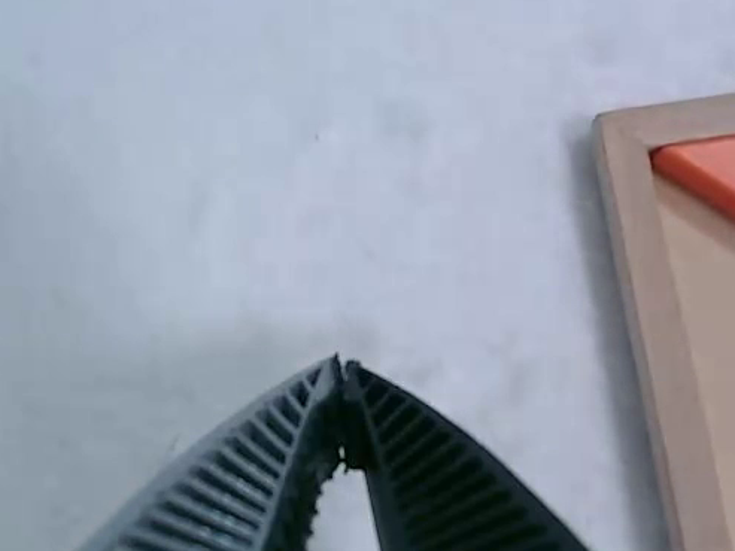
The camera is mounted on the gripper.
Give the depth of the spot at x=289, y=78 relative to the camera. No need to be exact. 0.16 m.
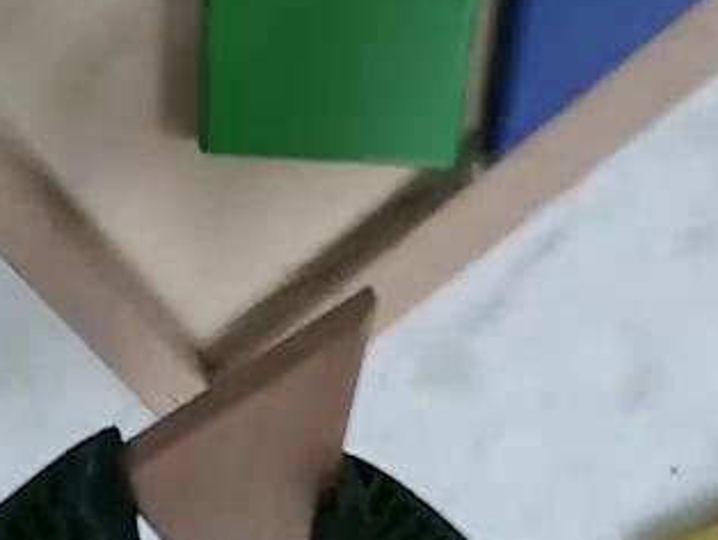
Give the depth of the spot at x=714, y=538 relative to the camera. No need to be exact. 0.17 m.
